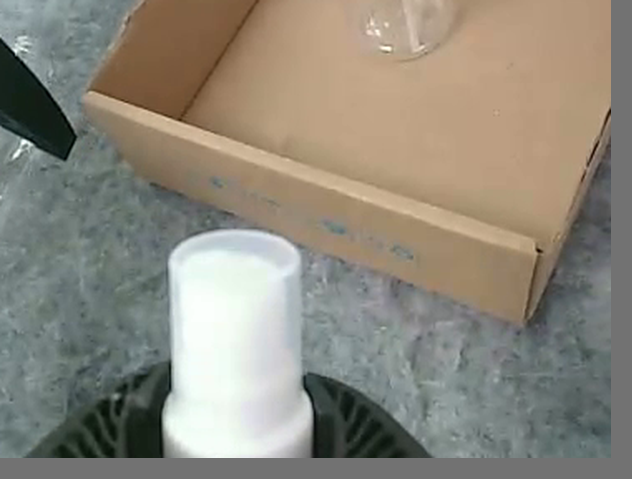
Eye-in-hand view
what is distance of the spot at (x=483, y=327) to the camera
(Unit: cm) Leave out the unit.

23.9

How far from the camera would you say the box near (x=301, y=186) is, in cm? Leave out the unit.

22.1

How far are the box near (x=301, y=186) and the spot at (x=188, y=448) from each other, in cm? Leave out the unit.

12.0

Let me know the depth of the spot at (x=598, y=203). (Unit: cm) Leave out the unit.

25.5

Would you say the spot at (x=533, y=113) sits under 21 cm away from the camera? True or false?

false

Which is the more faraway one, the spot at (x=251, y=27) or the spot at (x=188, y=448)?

spot at (x=251, y=27)

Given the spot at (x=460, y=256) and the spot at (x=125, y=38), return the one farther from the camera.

spot at (x=125, y=38)

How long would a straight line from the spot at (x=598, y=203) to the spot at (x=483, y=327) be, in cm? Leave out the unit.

6.0

